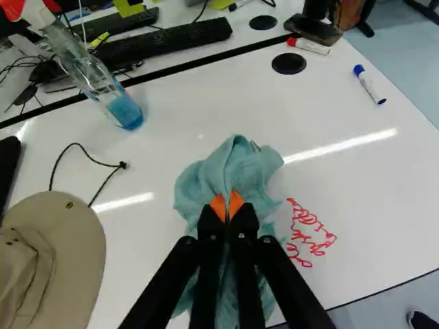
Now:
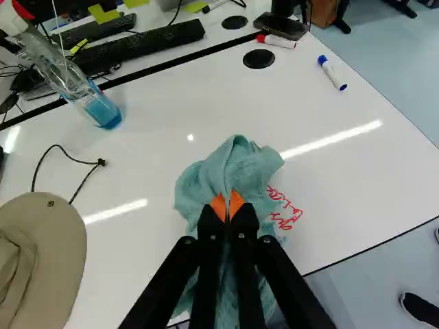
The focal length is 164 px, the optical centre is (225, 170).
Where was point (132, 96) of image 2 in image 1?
[154, 96]
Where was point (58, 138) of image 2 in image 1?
[78, 135]
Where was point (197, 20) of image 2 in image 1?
[224, 18]
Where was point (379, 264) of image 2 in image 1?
hidden
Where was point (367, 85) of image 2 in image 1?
[406, 100]
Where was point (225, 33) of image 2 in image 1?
[253, 34]
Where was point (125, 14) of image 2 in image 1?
[149, 7]
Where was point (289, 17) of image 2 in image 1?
[322, 20]
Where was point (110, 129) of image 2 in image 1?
[131, 129]
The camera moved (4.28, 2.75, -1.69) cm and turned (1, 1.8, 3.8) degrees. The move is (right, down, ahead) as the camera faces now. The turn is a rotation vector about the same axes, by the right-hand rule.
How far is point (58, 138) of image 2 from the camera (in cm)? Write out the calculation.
Same point in image 1: (78, 135)
Lens distortion: small
Corrected for the turn = (78, 135) rotated by (-1, -1.8, -3.8) degrees = (67, 147)
Parallax in x = 67 − 58 = 9 px, too small to triangulate
Depth ≈ 42.1 cm
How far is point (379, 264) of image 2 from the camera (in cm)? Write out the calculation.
Same point in image 1: hidden, so can't triangulate
Depth ≈ 85.1 cm
